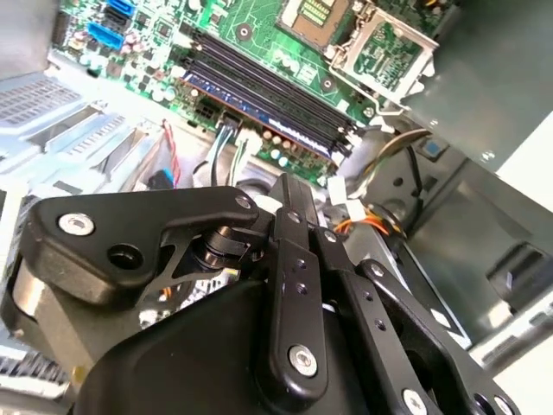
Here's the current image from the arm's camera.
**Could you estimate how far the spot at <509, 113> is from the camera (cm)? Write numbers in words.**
Seventeen centimetres

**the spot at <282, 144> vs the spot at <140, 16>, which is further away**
The spot at <282, 144>

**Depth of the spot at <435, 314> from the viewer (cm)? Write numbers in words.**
Twenty-three centimetres

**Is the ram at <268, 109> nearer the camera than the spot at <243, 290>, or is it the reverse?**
The spot at <243, 290>

